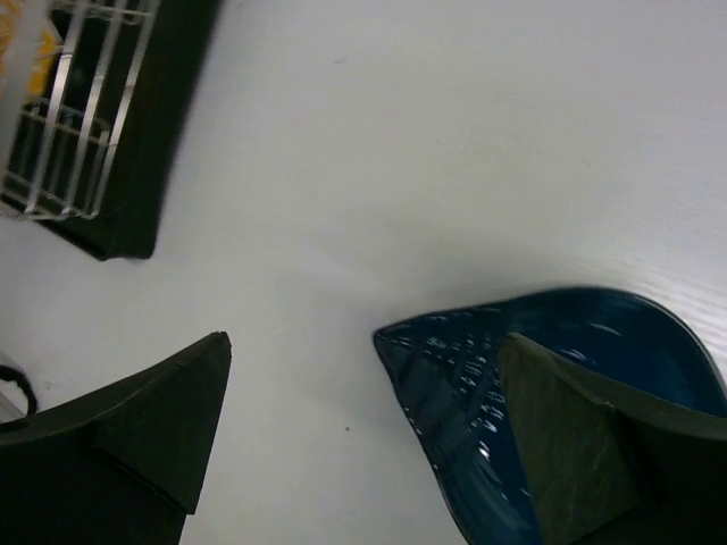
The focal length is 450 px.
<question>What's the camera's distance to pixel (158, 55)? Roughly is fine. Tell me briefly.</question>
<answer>From the lens, pixel (158, 55) is about 14 in away.</answer>
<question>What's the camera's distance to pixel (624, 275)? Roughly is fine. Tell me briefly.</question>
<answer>From the lens, pixel (624, 275) is about 9 in away.</answer>
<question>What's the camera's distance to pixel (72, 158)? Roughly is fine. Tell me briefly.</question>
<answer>From the lens, pixel (72, 158) is about 14 in away.</answer>
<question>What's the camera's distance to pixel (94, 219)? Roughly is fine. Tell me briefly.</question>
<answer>From the lens, pixel (94, 219) is about 15 in away.</answer>
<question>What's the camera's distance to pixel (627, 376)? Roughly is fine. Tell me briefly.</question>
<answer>From the lens, pixel (627, 376) is about 9 in away.</answer>
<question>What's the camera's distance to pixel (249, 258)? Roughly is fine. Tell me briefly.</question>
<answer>From the lens, pixel (249, 258) is about 14 in away.</answer>
